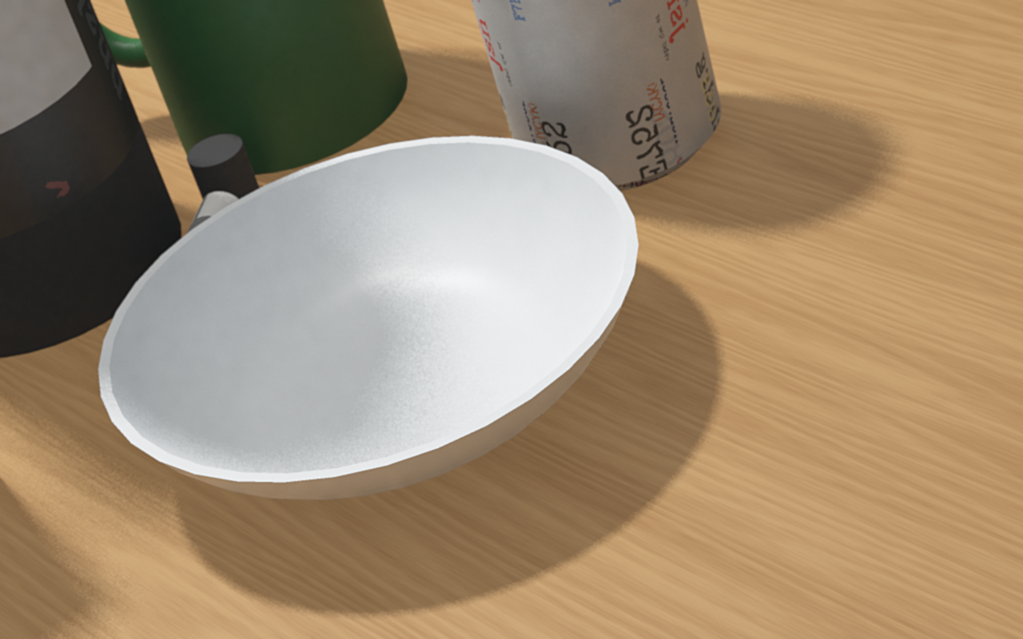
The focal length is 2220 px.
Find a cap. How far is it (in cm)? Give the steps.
Pixel: (222, 166)
Edges: (195, 179), (248, 159)
Size in the image = √((248 - 195)² + (179 - 159)²) = 57 px
Real size ≈ 1.7 cm
Depth = focal length · real size / size in the image = 2220 · 1.7 / 57 = 66.2 cm
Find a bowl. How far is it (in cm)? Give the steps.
Pixel: (371, 318)
Edges: (107, 410), (636, 233)
Size in the image = √((636 - 107)² + (410 - 233)²) = 558 px
Real size ≈ 14.2 cm
Depth = focal length · real size / size in the image = 2220 · 14.2 / 558 = 56.5 cm
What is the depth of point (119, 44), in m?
0.736
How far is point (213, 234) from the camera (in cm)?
62.4
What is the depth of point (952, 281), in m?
0.575
